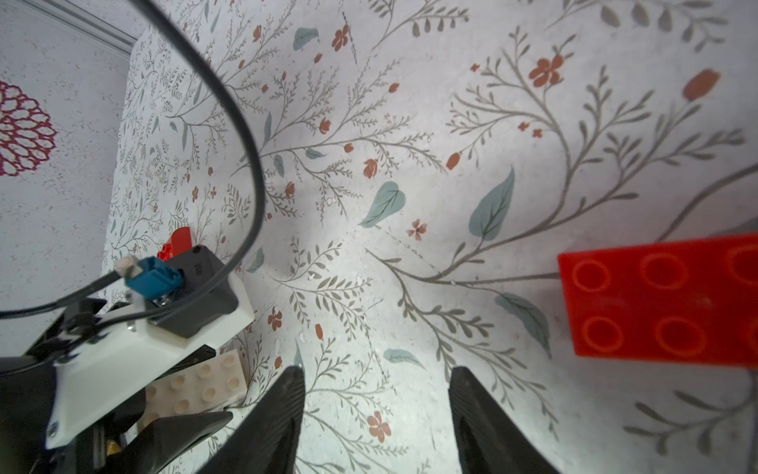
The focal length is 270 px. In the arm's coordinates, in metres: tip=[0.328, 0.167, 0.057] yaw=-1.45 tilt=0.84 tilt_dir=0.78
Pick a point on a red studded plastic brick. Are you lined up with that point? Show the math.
Red studded plastic brick: at (661, 301)
Spot straight below the gripper: (430, 354)
Gap right in the image ~ 0.080 m
Gap up in the image ~ 0.030 m
Image right, in the arm's axes = (cos(yaw), sin(yaw)) = (cos(-1.45), sin(-1.45)) = (0.121, -0.993)
Image up, in the arm's axes = (-sin(yaw), cos(yaw)) = (0.993, 0.121)
Move = gap right * image right + gap up * image up = 0.080 * (0.121, -0.993) + 0.030 * (0.993, 0.121) = (0.039, -0.076) m
Target = tip + move = (0.328, 0.167) + (0.039, -0.076) = (0.367, 0.091) m
Distance to move = sqrt(0.039**2 + (-0.076)**2) = 0.085 m
Lined up (within 0.02 m)? 0.085 >= 0.02, so no
